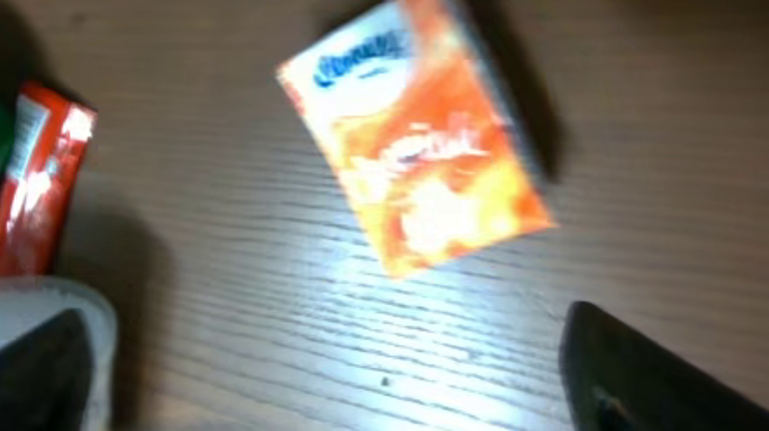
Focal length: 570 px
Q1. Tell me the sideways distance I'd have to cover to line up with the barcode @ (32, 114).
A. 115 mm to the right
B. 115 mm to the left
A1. B

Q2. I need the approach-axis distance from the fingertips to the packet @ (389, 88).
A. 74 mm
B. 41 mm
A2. A

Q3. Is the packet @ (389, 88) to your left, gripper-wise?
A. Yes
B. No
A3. B

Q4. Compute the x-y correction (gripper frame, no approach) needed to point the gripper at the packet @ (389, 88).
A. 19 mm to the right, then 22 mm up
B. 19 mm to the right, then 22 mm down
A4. A

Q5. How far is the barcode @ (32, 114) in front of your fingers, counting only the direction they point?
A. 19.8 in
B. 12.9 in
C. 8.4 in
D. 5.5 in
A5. D

